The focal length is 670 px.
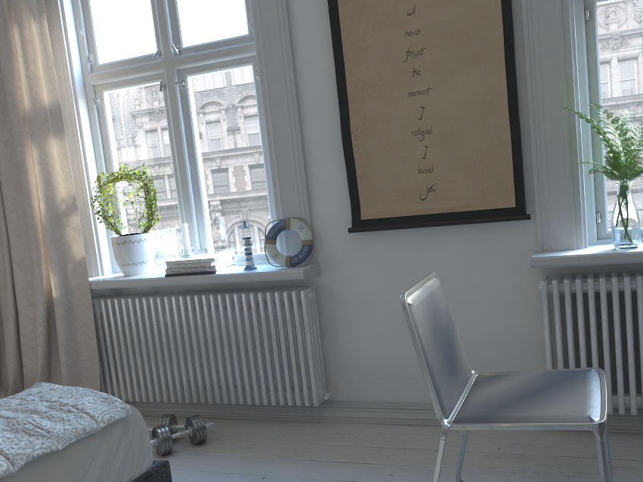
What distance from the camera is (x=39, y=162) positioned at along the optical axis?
131 inches

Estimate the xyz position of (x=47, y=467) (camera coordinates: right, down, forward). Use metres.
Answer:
(-0.68, 0.56, 1.66)

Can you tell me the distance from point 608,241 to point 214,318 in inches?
70.5

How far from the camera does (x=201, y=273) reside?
317 centimetres

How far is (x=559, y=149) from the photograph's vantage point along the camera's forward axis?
2.64 metres

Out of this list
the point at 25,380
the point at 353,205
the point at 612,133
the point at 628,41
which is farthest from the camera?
the point at 25,380

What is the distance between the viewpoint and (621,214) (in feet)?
8.20

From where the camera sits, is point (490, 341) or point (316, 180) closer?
point (490, 341)

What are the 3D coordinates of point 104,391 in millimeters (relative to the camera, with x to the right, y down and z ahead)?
(-1137, 791, 3523)

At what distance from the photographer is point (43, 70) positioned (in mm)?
3275

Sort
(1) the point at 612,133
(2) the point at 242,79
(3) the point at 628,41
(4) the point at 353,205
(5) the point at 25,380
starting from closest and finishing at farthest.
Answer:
1. (1) the point at 612,133
2. (3) the point at 628,41
3. (4) the point at 353,205
4. (2) the point at 242,79
5. (5) the point at 25,380

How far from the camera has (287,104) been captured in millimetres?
3056

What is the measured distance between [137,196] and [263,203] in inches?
29.5

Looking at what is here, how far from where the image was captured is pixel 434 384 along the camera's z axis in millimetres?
1830

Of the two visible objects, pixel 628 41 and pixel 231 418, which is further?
pixel 231 418

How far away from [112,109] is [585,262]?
249cm

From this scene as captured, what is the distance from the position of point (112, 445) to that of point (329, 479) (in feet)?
3.15

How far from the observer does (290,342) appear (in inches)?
121

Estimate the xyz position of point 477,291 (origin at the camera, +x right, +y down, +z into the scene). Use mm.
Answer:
(672, 219, 2853)

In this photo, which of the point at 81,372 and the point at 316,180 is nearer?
the point at 316,180

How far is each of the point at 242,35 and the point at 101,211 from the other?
1209mm

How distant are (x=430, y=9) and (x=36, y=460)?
2.17m

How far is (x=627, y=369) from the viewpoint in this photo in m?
2.66
